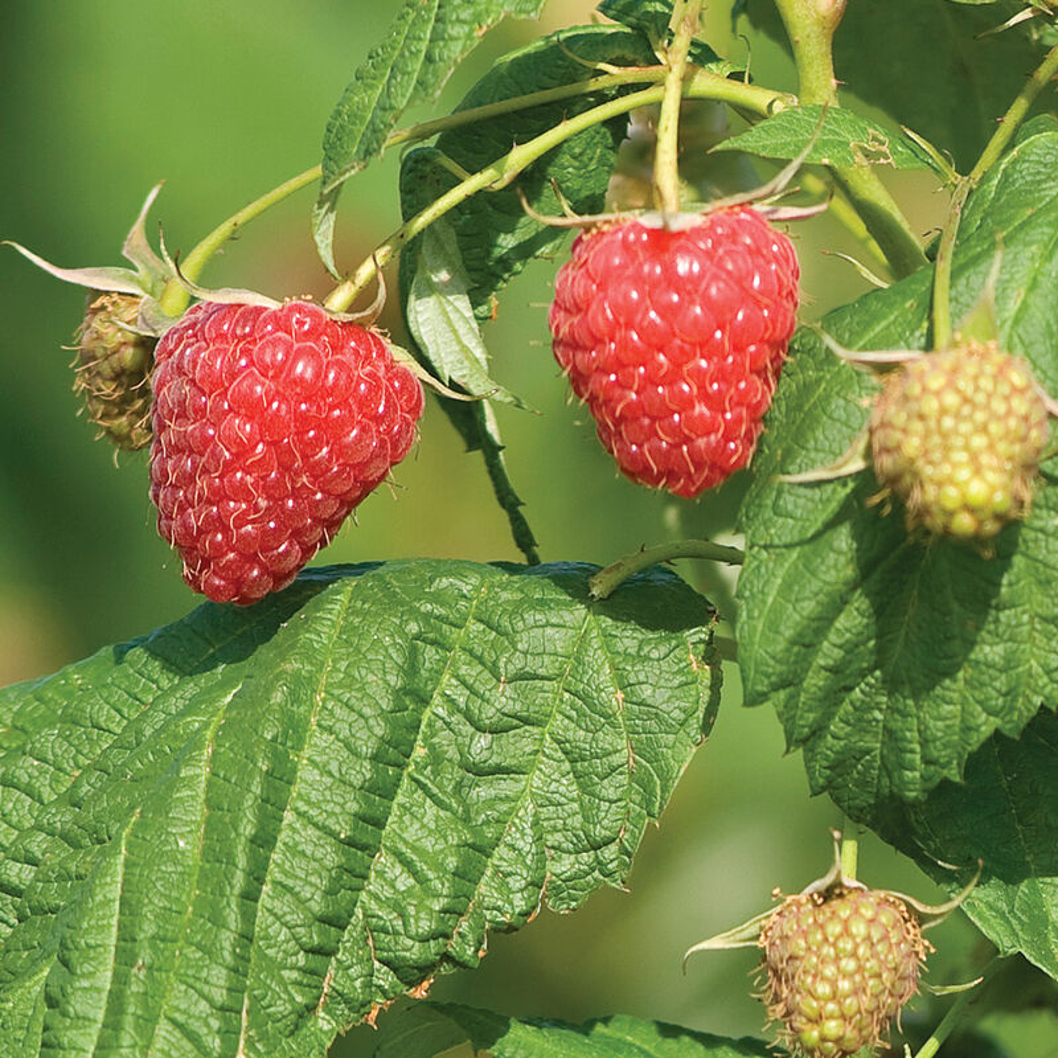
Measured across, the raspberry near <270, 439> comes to 0.02 meters.
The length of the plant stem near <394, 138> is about 0.04 meters.
